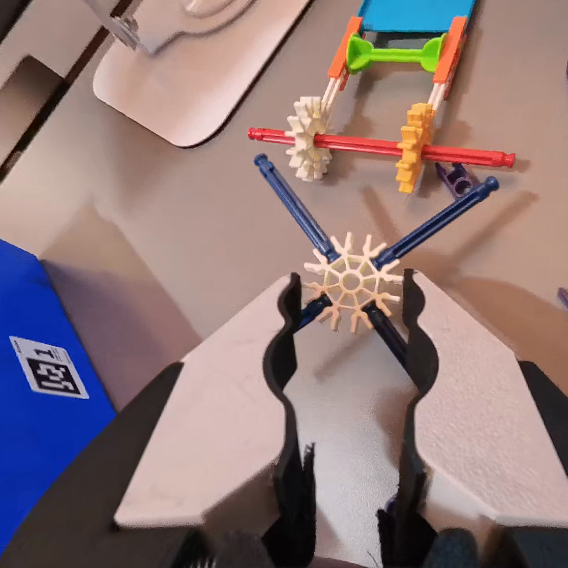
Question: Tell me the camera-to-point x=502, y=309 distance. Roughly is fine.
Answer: approximately 15 centimeters

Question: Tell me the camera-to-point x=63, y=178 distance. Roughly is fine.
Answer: approximately 35 centimeters

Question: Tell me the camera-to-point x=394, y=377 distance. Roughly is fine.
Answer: approximately 16 centimeters

